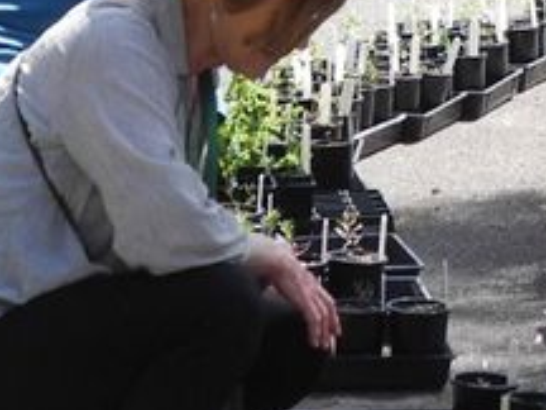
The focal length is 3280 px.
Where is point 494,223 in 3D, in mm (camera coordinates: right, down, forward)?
(568, 50, 8480)

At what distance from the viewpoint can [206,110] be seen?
16.7ft

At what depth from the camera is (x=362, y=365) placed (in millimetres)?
6614

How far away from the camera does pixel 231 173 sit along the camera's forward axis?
7.70 m

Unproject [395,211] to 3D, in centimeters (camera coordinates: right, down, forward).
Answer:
(32, 2, 861)

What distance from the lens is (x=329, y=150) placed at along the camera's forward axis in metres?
8.08

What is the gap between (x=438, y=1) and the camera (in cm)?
1202

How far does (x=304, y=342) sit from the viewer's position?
204 inches

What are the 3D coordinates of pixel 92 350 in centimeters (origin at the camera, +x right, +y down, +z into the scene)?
(-26, 21, 493)

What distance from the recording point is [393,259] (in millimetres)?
7186

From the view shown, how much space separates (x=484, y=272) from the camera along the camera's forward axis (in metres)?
7.93

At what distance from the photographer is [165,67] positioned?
4.83 meters
